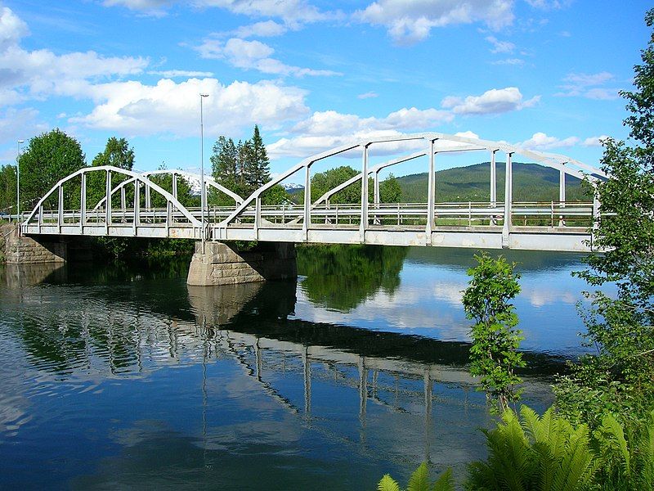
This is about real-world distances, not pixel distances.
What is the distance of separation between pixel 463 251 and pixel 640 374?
2704 inches

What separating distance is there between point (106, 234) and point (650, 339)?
44310 mm

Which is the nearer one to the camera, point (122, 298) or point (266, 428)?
point (266, 428)

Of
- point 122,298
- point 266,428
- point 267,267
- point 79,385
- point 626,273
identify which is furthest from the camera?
point 267,267

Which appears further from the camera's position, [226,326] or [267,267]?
[267,267]

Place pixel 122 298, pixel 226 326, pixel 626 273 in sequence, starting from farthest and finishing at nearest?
pixel 122 298 → pixel 226 326 → pixel 626 273

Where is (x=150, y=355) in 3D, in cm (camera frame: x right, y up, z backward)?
(-636, -397, -2255)

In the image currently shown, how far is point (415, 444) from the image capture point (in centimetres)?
1363

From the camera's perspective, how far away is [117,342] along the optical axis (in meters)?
24.7

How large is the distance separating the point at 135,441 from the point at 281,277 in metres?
32.1

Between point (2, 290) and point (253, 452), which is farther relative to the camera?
point (2, 290)

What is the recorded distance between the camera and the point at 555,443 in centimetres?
798

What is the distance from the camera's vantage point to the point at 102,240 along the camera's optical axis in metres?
64.7

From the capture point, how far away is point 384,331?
2673 centimetres

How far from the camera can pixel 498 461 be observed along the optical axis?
7625 millimetres

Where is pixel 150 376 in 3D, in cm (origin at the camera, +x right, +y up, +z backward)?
(-559, -412, -1972)

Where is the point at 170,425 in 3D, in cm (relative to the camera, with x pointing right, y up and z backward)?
(-377, -432, -1505)

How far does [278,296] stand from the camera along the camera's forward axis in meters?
38.1

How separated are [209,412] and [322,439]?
134 inches

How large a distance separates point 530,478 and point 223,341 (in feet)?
61.9

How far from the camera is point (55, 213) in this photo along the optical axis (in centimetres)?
6588

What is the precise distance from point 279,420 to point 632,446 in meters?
8.87

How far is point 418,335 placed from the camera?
25.6m
